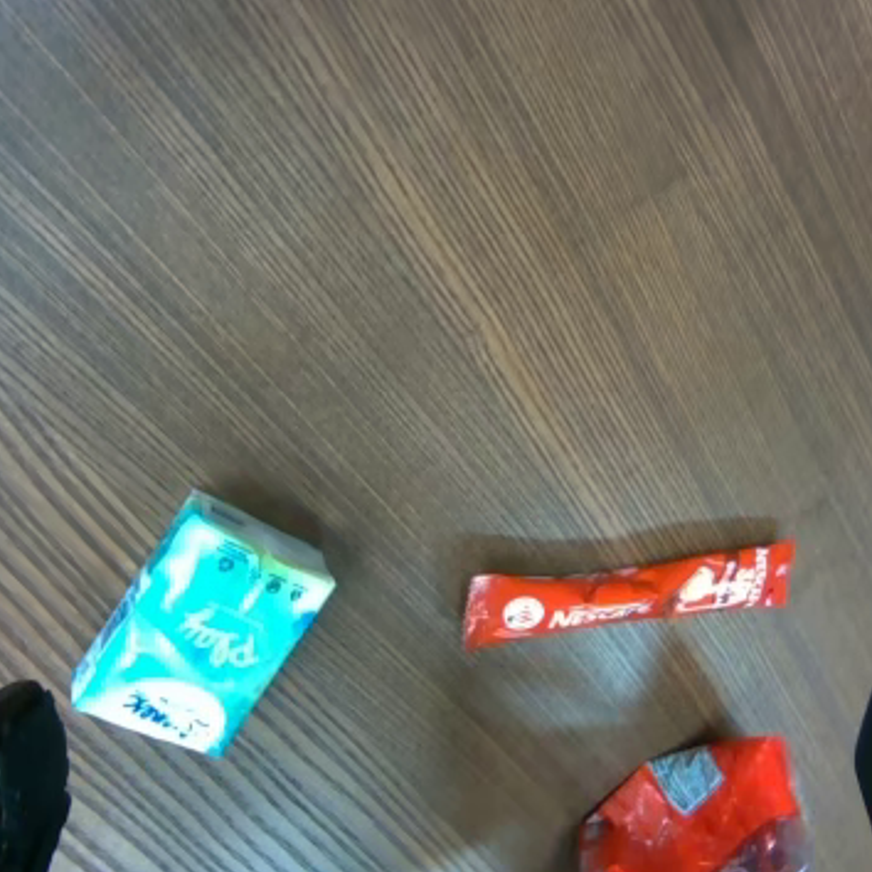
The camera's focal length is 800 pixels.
Grasp planning: width of the packet seen at 232,585? Roughly is fine. Reply in plain English. -> Width-wise, the packet seen at 232,585 comes in at 2 inches.
What would a ruler say the packet seen at 232,585 is, lengthwise? Roughly is fine. Reply in plain English. -> Measured end to end, the packet seen at 232,585 is approximately 3 inches.
If I'm looking through this camera, how far away is the packet seen at 232,585? Roughly is fine. Reply in plain English. -> The camera sees the packet seen at 232,585 at a depth of 10 inches.
